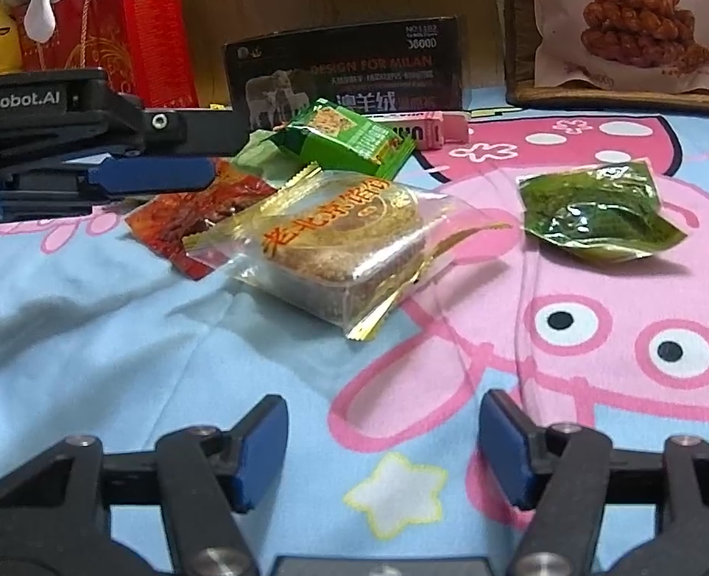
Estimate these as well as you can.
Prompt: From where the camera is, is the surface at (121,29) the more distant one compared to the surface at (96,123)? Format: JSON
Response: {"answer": true}

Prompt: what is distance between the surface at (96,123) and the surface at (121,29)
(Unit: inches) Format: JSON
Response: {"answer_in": 17.7}

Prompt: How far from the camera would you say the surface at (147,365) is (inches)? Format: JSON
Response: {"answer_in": 8.0}

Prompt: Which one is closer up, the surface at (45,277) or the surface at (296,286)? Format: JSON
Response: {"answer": "surface at (296,286)"}

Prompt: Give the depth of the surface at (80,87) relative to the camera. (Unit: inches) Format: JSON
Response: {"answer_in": 5.6}

